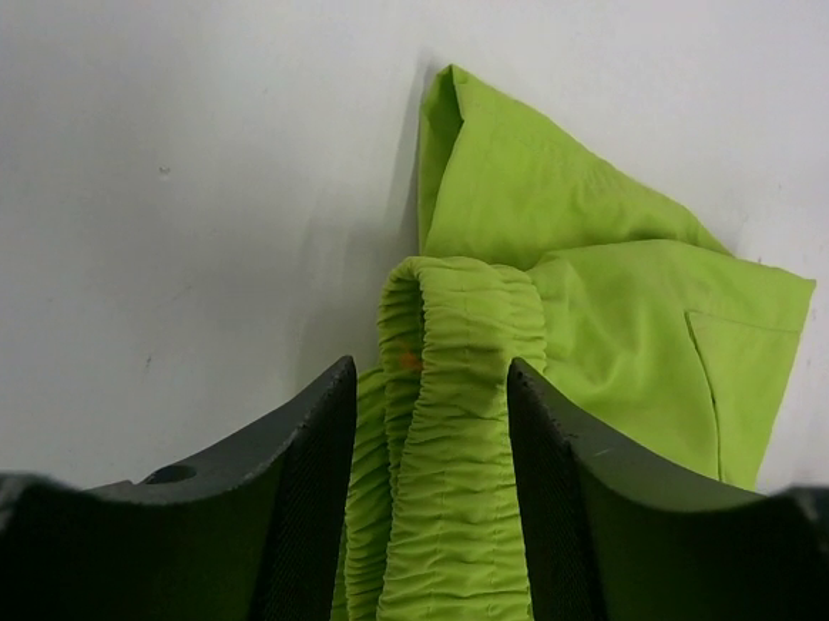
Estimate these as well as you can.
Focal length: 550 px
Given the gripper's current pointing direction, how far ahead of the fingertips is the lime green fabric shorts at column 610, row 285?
That'd be 134 millimetres.
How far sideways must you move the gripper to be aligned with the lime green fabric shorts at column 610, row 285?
Just about 102 millimetres right.
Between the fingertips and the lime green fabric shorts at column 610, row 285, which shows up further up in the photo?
In the photo, the lime green fabric shorts at column 610, row 285 appears further up.
